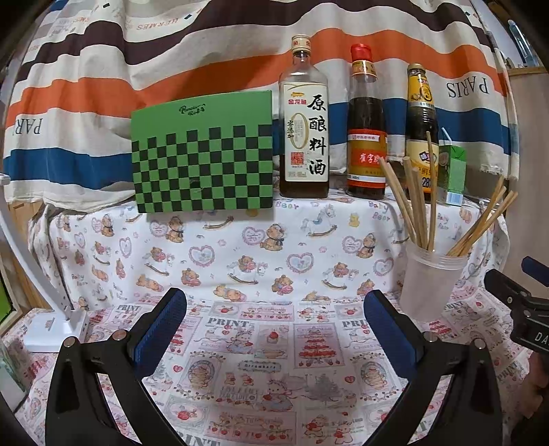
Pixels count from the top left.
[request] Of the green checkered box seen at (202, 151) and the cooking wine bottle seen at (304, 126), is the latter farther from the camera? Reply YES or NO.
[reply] YES
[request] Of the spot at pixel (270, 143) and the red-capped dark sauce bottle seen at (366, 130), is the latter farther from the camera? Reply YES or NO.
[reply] YES
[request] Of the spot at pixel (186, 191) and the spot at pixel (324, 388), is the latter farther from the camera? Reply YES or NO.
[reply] NO
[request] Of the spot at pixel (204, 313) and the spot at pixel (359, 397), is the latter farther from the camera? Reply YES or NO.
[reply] NO
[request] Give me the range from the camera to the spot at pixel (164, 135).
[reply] 19.7 centimetres
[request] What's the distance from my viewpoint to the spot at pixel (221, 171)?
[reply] 21.6 centimetres
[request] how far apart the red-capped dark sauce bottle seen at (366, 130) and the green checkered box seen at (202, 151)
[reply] 21.8 centimetres
